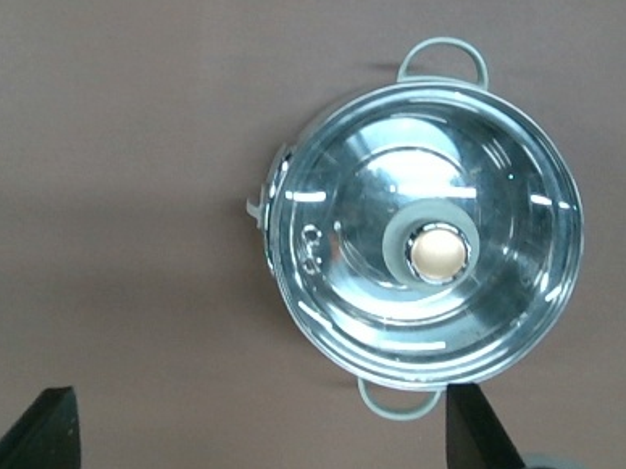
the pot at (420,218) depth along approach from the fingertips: 27.8 centimeters
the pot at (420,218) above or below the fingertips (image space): above
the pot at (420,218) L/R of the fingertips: right
